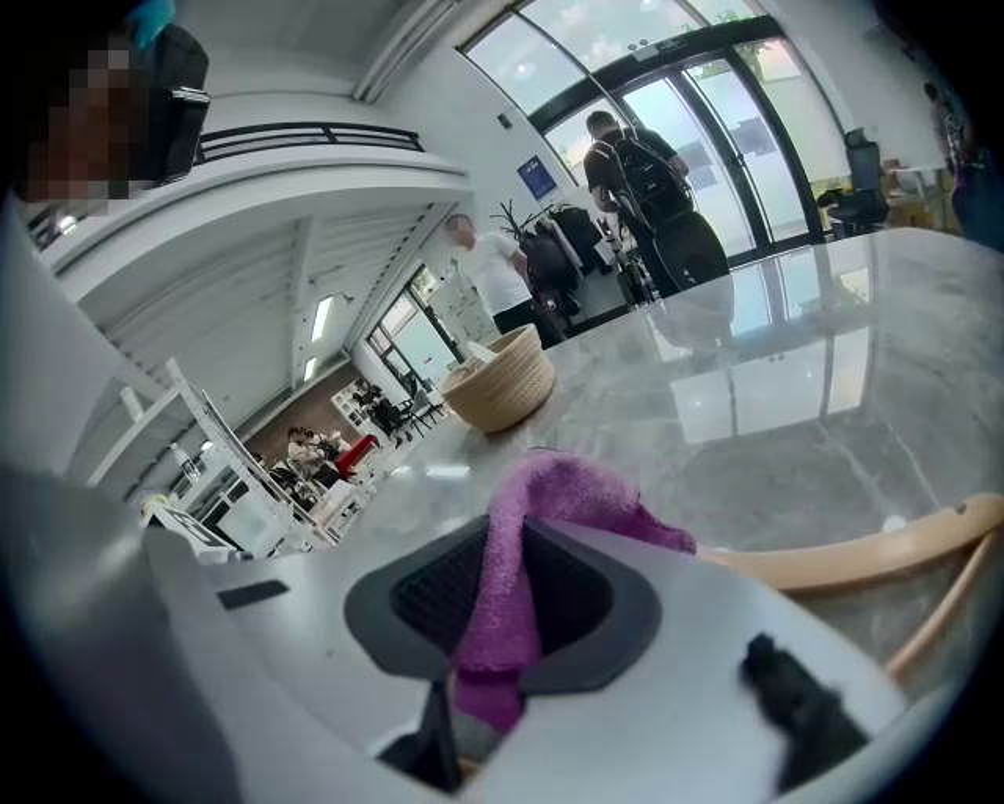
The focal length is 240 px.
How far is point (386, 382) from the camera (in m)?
5.002
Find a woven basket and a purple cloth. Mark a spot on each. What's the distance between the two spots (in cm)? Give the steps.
Woven basket: at (496, 394), depth ≈ 30.7 cm
Purple cloth: at (552, 484), depth ≈ 11.3 cm
Difference in the image plane ≈ 6.2 cm
Depth difference = 30.7 - 11.3 = 19.4 cm
Total distance = √(difference in the image plane² + depth difference²) = √(6.2² + 19.4²) = 20.4 cm
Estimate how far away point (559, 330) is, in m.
1.920
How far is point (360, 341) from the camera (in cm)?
474.7
